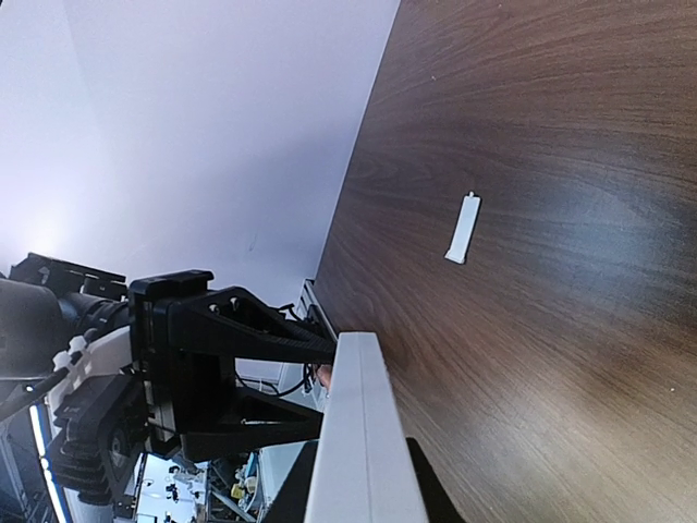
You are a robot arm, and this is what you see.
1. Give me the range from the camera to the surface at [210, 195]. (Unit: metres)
Approximately 0.716m
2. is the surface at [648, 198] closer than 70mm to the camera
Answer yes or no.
No
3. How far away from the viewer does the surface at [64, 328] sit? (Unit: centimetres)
Approximately 16.4cm
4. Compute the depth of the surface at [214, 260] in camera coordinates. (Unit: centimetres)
Approximately 75.4cm
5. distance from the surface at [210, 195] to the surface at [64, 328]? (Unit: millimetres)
Approximately 591mm
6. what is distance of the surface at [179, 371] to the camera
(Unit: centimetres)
Approximately 16.0cm
